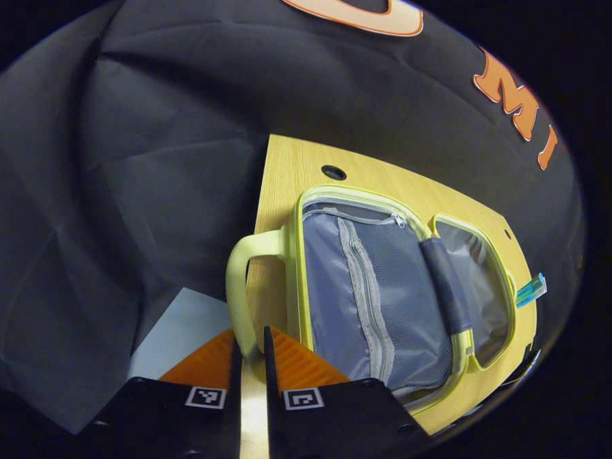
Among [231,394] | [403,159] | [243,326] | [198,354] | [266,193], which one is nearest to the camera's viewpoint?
[231,394]

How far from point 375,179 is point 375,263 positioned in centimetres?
23.1

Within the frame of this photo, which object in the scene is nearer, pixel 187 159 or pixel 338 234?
pixel 338 234

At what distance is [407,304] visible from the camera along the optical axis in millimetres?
201

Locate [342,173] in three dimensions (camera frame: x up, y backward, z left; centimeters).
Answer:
(10.8, -36.2, -6.5)

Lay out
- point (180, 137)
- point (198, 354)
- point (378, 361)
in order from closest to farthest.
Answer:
point (198, 354) → point (378, 361) → point (180, 137)

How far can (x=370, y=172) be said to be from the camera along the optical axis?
408 mm

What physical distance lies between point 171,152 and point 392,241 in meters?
0.478

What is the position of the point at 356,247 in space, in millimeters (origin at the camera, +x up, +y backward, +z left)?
(-22, -230, -55)

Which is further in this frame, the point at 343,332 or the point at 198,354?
the point at 343,332

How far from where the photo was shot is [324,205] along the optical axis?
250mm

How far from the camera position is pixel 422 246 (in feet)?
0.851

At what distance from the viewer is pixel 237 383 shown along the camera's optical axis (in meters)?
0.066

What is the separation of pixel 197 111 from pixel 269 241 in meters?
0.404

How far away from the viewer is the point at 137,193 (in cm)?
40.5

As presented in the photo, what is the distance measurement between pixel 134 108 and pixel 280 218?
414mm

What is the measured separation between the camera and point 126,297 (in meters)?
0.468

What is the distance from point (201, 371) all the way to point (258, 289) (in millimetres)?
121

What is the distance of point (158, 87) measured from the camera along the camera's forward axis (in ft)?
0.925

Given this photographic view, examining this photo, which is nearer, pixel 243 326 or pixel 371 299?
pixel 243 326

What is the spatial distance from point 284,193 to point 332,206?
0.070 meters

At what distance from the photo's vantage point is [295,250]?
169mm

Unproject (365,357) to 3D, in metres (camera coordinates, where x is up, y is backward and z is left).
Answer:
(-0.118, -0.150, -0.057)
